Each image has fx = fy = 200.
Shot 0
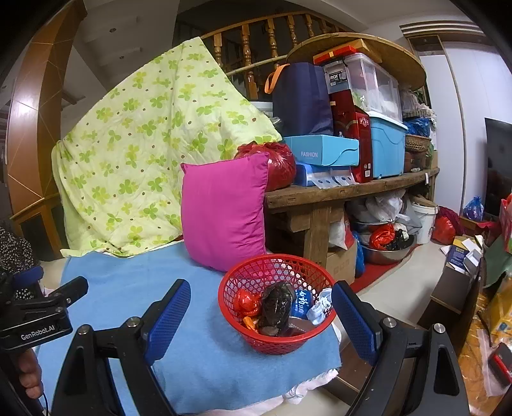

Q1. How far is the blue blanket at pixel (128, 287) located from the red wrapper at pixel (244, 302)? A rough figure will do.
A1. Somewhere around 51 centimetres.

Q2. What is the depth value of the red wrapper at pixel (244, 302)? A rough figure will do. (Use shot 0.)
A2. Close to 39 centimetres.

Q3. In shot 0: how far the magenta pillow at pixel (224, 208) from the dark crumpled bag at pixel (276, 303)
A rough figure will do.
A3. roughly 32 centimetres

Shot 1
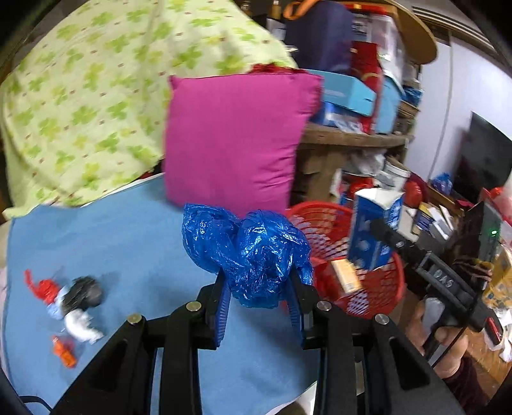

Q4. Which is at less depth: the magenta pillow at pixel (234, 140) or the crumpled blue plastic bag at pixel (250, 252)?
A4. That would be the crumpled blue plastic bag.

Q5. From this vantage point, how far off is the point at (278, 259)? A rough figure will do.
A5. 11 centimetres, roughly.

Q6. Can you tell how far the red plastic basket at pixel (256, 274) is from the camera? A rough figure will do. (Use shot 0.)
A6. I'd say 48 centimetres.

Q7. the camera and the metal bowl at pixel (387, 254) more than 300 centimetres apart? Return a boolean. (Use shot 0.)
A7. False

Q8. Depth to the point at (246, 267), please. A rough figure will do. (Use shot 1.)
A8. 11 centimetres, roughly.

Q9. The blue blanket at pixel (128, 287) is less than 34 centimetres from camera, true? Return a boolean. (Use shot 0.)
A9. False

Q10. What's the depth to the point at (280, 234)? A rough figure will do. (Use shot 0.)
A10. Looks like 111 centimetres.

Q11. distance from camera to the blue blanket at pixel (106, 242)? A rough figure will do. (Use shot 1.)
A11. 41 centimetres from the camera.

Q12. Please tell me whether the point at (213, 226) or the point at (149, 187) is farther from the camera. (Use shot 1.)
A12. Farther: the point at (149, 187)

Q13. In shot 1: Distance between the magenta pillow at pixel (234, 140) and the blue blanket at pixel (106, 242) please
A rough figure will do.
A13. Around 42 centimetres.

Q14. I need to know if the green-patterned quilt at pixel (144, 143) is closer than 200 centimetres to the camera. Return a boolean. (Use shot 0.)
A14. True

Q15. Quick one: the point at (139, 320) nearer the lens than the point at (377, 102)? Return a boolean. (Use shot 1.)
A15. True

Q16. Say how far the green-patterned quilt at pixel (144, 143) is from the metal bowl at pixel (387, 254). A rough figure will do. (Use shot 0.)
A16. Estimated: 178 centimetres.

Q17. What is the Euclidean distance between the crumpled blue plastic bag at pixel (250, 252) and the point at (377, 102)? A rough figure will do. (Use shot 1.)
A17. ~81 centimetres

